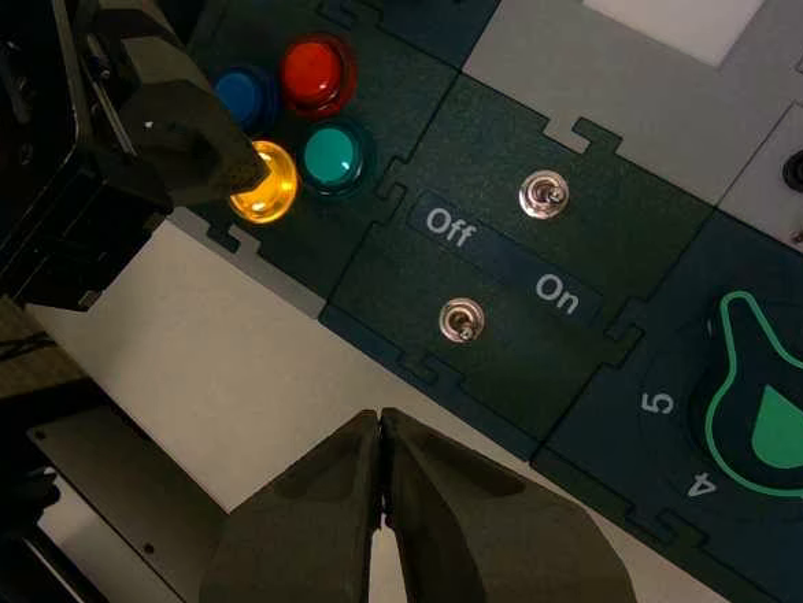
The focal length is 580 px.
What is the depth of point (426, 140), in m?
0.216
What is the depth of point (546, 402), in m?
0.213
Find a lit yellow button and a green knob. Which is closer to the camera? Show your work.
Lit yellow button: pixel (272, 189), depth ≈ 23.1 cm
Green knob: pixel (781, 413), depth ≈ 17.2 cm
Comparison: 17.2 < 23.1
Closer to the camera: green knob
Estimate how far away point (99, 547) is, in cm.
47.4
